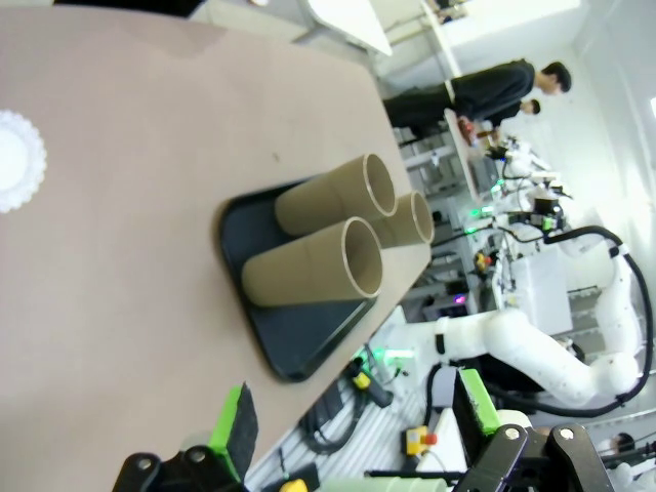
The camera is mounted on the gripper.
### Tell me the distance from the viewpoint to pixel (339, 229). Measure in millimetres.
~377 millimetres

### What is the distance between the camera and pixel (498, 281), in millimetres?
~2307 millimetres

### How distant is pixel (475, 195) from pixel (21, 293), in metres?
~2.183 metres

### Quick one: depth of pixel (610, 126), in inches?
~136.3 inches

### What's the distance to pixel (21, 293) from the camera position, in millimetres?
~238 millimetres

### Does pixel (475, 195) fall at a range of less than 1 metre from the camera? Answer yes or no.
no

